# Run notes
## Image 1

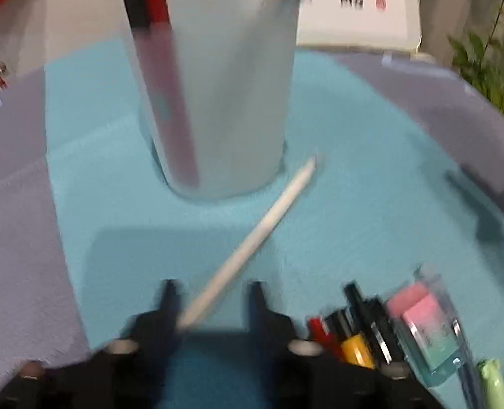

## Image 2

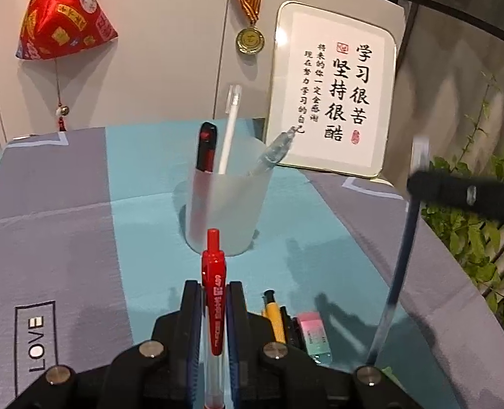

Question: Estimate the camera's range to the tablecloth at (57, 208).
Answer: 11.0 inches

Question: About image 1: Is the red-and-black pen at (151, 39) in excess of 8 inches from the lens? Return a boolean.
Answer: false

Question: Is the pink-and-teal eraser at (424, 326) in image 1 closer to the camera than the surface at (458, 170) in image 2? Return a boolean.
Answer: true

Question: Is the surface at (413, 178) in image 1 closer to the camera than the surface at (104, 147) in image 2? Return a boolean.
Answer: true

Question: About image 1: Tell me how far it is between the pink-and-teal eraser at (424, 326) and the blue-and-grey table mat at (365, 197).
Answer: 3.0 inches

